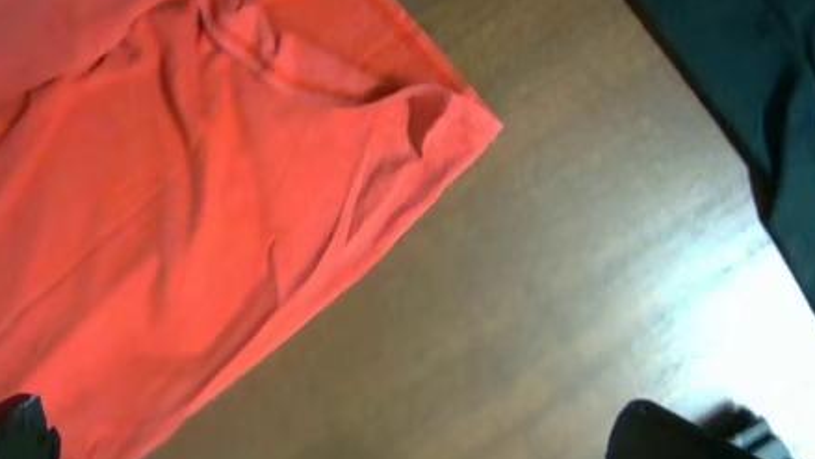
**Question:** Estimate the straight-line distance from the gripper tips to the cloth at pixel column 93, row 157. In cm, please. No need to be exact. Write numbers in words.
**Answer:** Thirty-eight centimetres.

